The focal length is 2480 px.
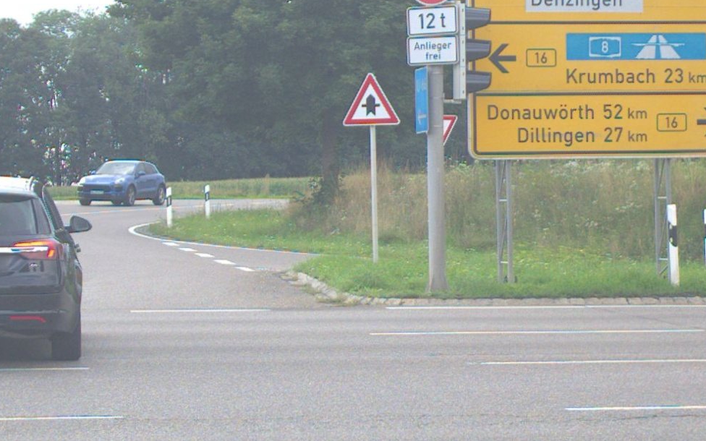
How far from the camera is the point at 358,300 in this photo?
2773 cm

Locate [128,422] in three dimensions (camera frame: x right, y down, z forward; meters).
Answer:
(-1.37, 1.22, 15.06)

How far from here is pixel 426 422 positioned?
1521 centimetres

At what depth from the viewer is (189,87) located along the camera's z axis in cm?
6079

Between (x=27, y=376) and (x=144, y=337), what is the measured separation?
3811mm

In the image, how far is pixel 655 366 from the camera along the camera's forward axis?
19.2 metres

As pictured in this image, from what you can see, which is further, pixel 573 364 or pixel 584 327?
pixel 584 327

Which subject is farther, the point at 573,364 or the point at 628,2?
the point at 628,2

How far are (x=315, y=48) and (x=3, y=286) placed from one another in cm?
4043

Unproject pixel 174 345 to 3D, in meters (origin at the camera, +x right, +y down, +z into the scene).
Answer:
(-1.50, 1.05, 20.81)

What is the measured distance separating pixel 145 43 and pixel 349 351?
42799mm

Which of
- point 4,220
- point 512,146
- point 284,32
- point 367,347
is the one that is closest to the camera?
point 4,220

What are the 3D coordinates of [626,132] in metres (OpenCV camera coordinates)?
(3.30, -1.05, 29.91)

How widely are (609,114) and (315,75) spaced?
29078 mm

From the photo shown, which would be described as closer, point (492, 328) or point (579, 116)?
point (492, 328)

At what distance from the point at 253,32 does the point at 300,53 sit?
1262 mm

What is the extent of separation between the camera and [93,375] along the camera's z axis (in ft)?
59.1

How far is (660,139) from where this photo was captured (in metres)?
30.0

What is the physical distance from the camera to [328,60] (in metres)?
59.5

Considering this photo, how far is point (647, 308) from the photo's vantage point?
2646cm

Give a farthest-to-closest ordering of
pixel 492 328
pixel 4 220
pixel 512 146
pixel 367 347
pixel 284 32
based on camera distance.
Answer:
pixel 284 32
pixel 512 146
pixel 492 328
pixel 367 347
pixel 4 220

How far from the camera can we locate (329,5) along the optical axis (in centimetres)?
5803

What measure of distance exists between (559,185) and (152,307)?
26312 millimetres
